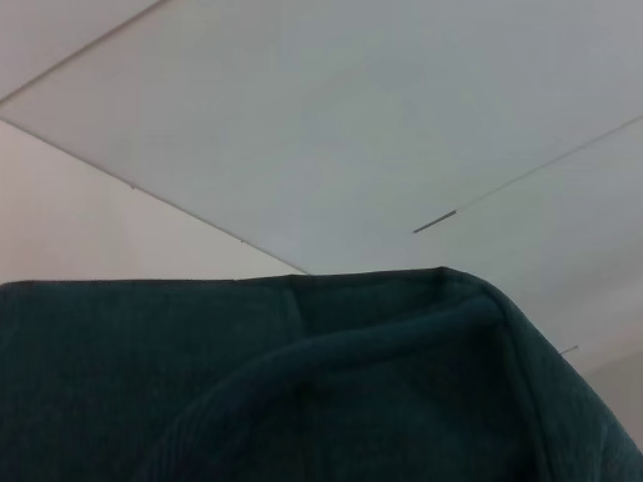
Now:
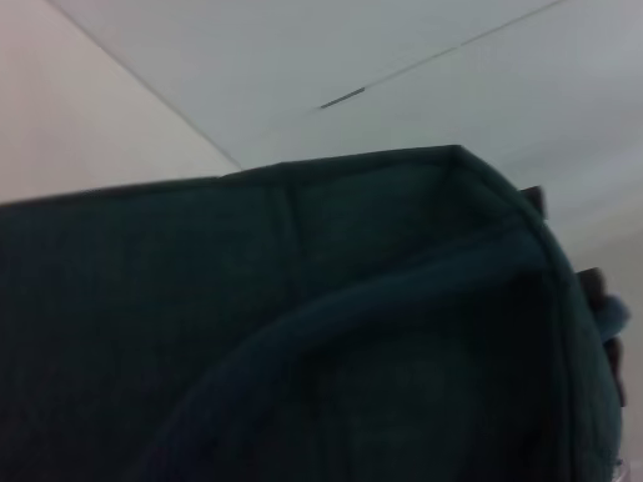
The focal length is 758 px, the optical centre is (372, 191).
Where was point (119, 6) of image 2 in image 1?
[206, 183]
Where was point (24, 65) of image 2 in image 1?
[117, 266]
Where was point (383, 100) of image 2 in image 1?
[476, 218]
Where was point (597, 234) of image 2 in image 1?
out of view
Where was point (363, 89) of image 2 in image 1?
[453, 212]
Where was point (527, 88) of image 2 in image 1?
[630, 188]
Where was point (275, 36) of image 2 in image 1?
[358, 184]
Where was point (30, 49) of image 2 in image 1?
[123, 246]
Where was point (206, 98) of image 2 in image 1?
[298, 240]
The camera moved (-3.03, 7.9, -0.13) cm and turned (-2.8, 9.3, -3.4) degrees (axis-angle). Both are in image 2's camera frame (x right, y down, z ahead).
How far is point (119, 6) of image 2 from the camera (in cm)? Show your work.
Same point in image 1: (206, 183)
Lens distortion: small
Corrected for the turn = (206, 183) rotated by (2.8, -9.3, 3.4) degrees = (73, 130)
Disparity in y = 130 − 6 = 124 px
Pixels from centre = 130 − 191 = -61 px
Depth = (focal length × move down − pixels from centre × move ahead) ÷ disparity = (758 × 7.9 − (-61) × (-0.13)) ÷ 124 = (5988.2 − 7.93) ÷ 124 = 5980.27 ÷ 124 = 48.2 cm
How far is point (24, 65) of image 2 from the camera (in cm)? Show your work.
Same point in image 1: (117, 266)
Lens distortion: small
Corrected for the turn = (117, 266) rotated by (2.8, -9.3, 3.4) degrees = (-31, 213)
Disparity in y = 213 − 65 = 148 px
Pixels from centre = 213 − 191 = 22 px
Depth = (focal length × move down − pixels from centre × move ahead) ÷ disparity = (758 × 7.9 − 22 × (-0.13)) ÷ 148 = (5988.2 − (-2.86)) ÷ 148 = 5991.06 ÷ 148 = 40.5 cm
